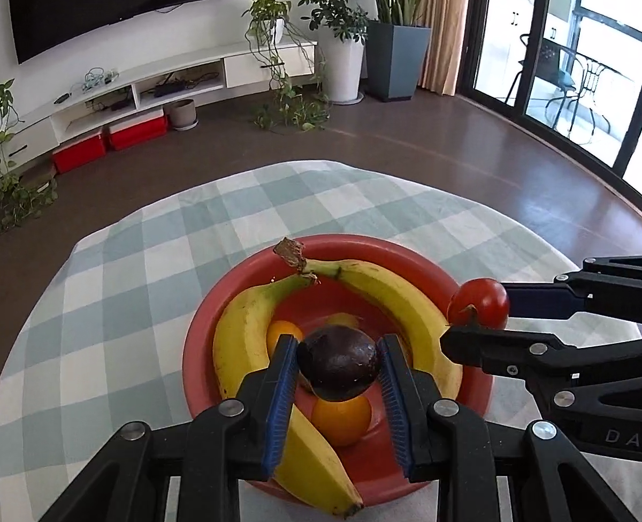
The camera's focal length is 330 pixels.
Prompt: Give the 3D distance separating the point at (425, 286) and the dark plum at (339, 365).
Response: 15.6 centimeters

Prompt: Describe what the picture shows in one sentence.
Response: A black gripper holds a dark round fruit above a red bowl of bananas and orange fruits on a checkered tablecloth, while another gripper holds a small red tomato in a living room with plants.

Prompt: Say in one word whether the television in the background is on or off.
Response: Off

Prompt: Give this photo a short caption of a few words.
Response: Robot gripper holding dark fruit over bowl

